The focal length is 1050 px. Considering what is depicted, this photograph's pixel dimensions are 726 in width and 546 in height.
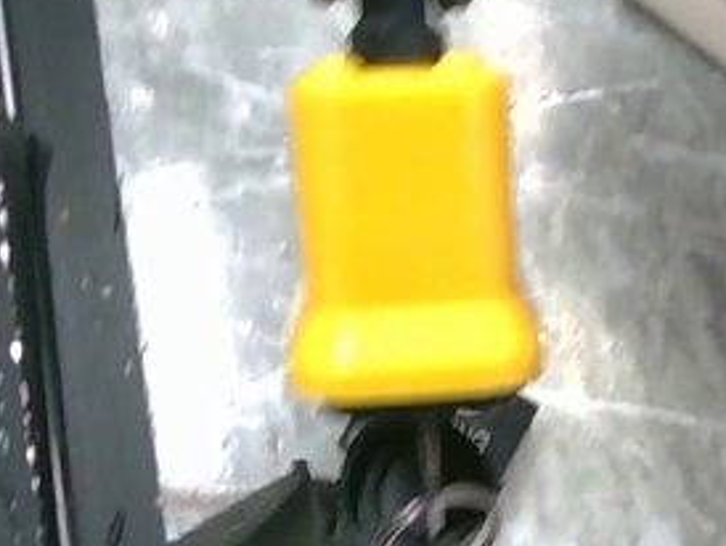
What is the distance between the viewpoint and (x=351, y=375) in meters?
0.110

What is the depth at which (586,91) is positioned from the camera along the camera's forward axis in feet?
1.357

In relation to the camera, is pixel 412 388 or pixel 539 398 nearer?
pixel 412 388

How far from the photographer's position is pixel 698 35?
0.400 m

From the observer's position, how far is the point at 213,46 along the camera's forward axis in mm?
434

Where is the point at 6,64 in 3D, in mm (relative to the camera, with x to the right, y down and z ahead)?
(-134, -79, 443)

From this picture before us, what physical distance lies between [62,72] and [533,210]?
19.1 centimetres

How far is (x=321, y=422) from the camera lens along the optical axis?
385mm

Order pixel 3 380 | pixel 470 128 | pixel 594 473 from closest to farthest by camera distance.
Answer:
pixel 470 128 < pixel 594 473 < pixel 3 380

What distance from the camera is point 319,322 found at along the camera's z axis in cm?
11.3

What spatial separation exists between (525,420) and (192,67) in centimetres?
19.2

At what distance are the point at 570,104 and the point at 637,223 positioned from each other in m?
0.055

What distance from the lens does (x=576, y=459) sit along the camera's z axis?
37.1 centimetres

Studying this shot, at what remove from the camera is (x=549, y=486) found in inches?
14.54

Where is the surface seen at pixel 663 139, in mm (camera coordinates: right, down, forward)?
(118, -53, 405)

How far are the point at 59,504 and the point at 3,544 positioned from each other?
2.2 centimetres

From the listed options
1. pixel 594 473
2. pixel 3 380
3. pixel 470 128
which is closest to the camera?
pixel 470 128

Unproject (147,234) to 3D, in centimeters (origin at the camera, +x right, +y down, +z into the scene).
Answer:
(-7.8, -1.3, 41.3)

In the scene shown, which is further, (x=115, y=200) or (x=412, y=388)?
(x=115, y=200)

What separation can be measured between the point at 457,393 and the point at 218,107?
13.01 inches

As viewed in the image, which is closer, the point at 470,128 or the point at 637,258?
the point at 470,128

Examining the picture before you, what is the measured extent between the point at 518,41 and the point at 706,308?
131mm

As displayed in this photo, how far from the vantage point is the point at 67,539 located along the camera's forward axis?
386mm
